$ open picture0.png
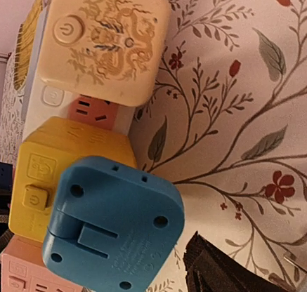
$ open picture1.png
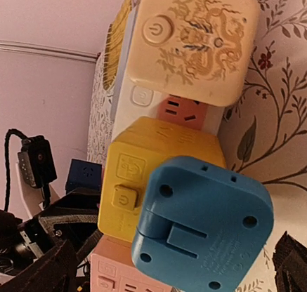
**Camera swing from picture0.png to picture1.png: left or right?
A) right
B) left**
B)

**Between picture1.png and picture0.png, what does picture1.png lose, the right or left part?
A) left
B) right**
B)

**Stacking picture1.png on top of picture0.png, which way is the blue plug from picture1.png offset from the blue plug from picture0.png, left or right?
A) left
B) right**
B)

